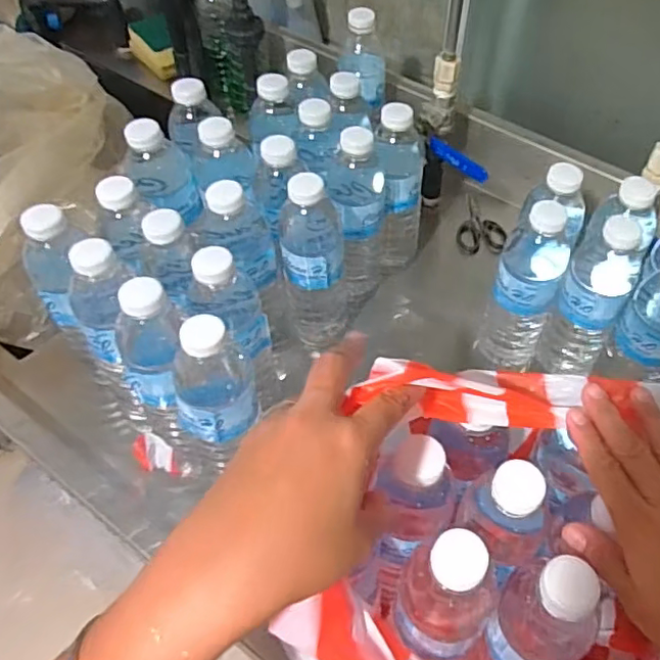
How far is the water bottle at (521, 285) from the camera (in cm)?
58.7
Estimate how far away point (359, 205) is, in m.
0.600
